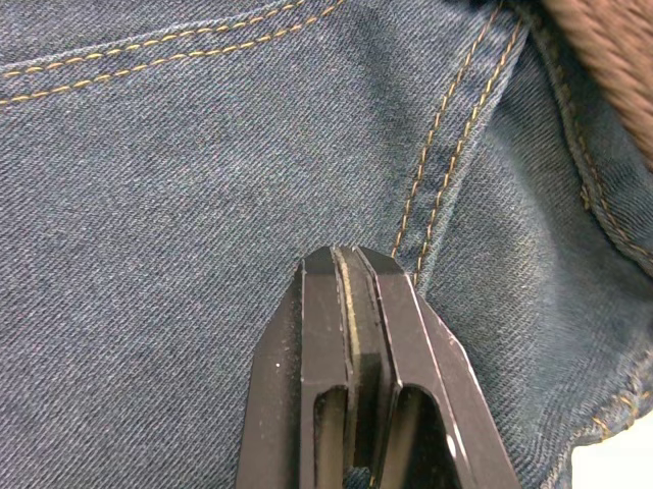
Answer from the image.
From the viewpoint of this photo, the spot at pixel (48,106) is 95 millimeters away.
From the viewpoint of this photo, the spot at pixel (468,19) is 107 millimeters away.
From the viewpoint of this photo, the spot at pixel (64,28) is 97 millimeters away.
